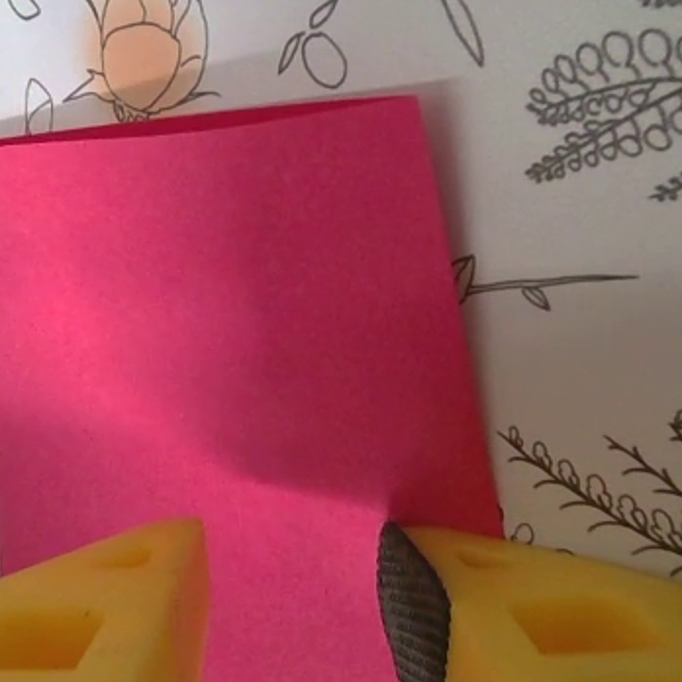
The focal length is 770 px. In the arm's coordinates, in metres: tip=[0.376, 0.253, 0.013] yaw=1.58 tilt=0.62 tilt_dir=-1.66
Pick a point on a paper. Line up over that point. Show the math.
Paper: at (200, 318)
Where the gripper would land: (323, 536)
Offset right in the image ~ -0.016 m
Offset up in the image ~ 0.026 m
Image right, in the arm's axes = (cos(yaw), sin(yaw)) = (cos(1.58), sin(1.58)) = (-0.009, 1.000)
Image up, in the arm's axes = (-sin(yaw), cos(yaw)) = (-1.000, -0.009)
Move = offset right * image right + offset up * image up = -0.016 * (-0.009, 1.000) + 0.026 * (-1.000, -0.009) = (-0.026, -0.016) m
Target = tip + move = (0.376, 0.253) + (-0.026, -0.016) = (0.350, 0.237) m
Length of the move = sqrt((-0.026)**2 + (-0.016)**2) = 0.031 m
Lined up before the move (within 0.02 m)? 0.031 >= 0.02, so no
